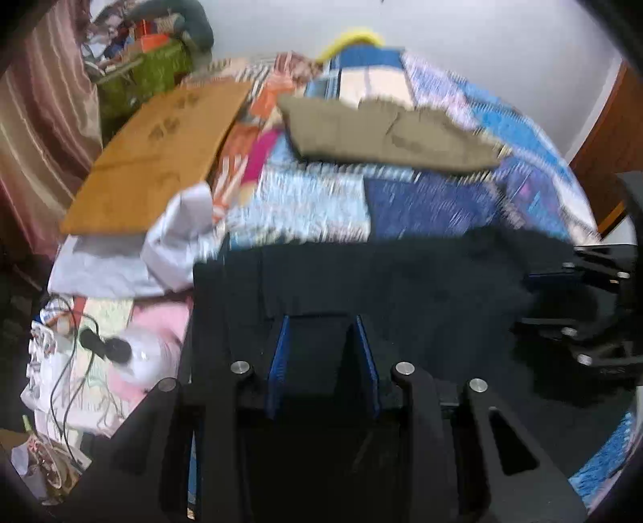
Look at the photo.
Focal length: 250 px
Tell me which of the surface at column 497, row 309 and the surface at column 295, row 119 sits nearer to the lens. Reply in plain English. The surface at column 497, row 309 is closer to the camera.
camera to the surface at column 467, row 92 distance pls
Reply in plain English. Around 50.1 cm.
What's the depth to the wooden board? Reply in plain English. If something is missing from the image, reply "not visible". The wooden board sits about 35.8 cm away.
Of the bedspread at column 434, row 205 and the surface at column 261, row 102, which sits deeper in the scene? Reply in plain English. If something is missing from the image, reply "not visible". The surface at column 261, row 102 is further away.
